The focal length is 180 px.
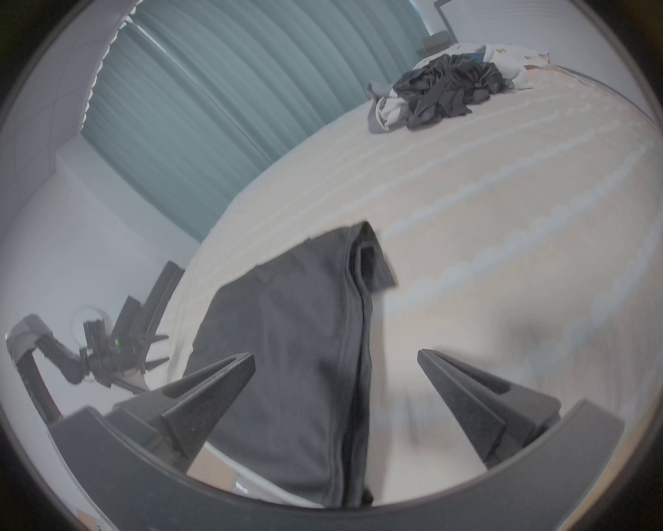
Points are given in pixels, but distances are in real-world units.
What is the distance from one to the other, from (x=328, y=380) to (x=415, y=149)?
32.3 centimetres

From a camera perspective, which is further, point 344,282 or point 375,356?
point 344,282

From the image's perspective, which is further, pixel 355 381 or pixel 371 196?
pixel 371 196

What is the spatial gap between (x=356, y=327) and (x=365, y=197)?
0.180m

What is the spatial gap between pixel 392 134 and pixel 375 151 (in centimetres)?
7.3

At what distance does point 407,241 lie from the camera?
15.9 cm

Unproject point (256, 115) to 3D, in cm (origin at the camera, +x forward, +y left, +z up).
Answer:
(113.6, 61.8, 123.0)

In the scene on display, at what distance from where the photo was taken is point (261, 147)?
1.358 metres

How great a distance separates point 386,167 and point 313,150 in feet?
1.721

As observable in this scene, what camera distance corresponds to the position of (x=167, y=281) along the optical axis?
170.1cm

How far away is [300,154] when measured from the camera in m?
0.740

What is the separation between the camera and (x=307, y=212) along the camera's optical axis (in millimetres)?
315

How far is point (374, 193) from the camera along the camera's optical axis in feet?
0.757

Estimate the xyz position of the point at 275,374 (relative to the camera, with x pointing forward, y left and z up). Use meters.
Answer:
(0.142, 0.050, -0.097)

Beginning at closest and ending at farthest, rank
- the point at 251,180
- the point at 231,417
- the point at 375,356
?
the point at 375,356
the point at 231,417
the point at 251,180

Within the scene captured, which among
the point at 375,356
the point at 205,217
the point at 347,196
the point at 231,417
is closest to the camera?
the point at 375,356

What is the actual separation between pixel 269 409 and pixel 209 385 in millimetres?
105

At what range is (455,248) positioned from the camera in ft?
0.417

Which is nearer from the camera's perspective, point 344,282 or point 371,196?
point 344,282

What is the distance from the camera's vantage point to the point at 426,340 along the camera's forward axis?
10.5 centimetres

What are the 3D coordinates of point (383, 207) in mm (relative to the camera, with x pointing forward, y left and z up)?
(204, -63, 69)

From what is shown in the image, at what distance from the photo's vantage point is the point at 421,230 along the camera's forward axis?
0.514ft

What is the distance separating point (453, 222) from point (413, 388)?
13.7cm
